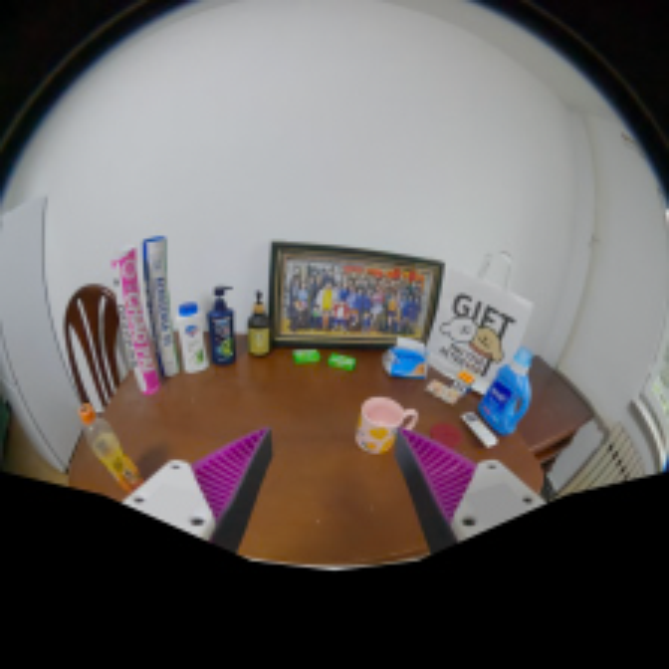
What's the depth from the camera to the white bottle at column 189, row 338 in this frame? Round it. 25 inches
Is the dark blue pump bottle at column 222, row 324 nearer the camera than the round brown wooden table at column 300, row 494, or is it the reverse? the round brown wooden table
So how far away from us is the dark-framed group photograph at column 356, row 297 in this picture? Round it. 35 inches
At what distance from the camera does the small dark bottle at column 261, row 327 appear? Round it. 30 inches
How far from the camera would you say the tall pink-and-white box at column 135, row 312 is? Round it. 19 inches
